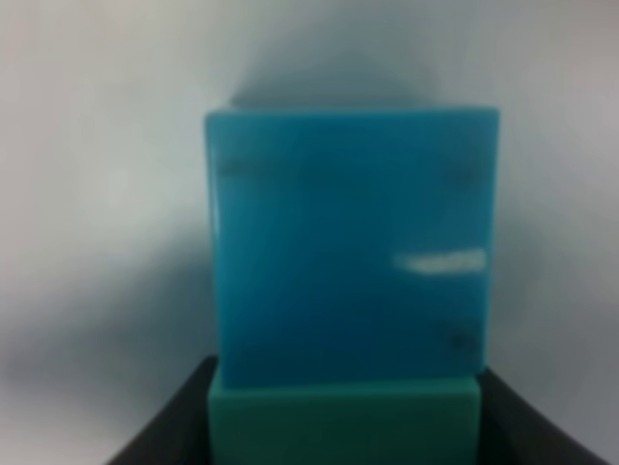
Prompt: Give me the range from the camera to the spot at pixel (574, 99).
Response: It's about 4.7 in away.

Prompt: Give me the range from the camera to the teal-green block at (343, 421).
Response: It's about 3.6 in away.

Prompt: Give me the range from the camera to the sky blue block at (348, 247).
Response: It's about 3.4 in away.

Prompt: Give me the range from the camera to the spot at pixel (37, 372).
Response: It's about 5.1 in away.

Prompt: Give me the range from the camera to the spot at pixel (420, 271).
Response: It's about 3.5 in away.

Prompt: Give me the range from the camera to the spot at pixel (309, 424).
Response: It's about 3.6 in away.

